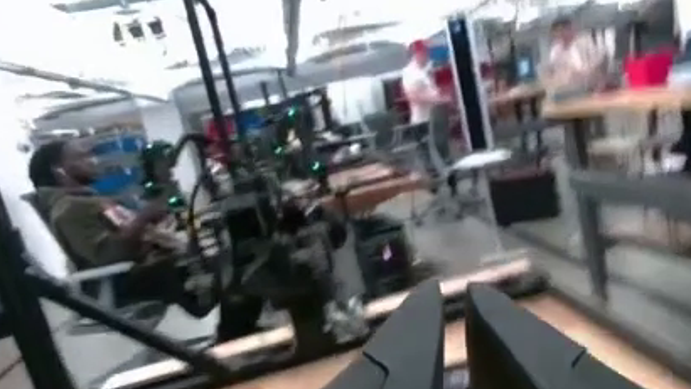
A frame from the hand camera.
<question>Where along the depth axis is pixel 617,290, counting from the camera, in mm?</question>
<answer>2689</answer>
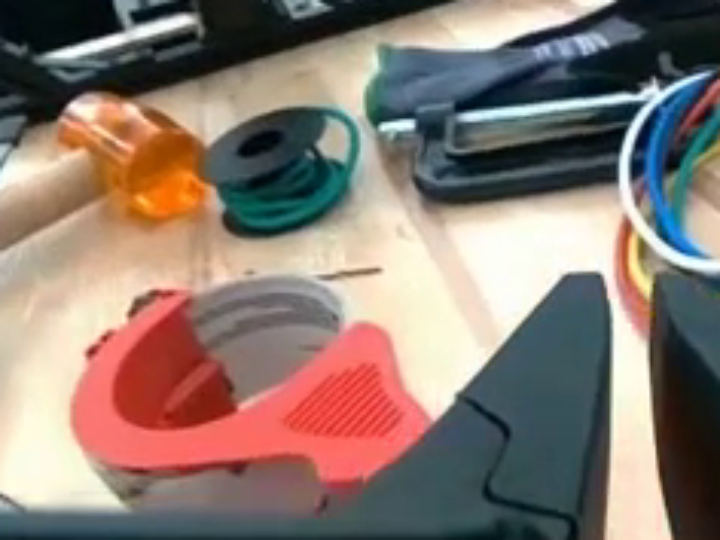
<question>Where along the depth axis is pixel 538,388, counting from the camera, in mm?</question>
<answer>76</answer>
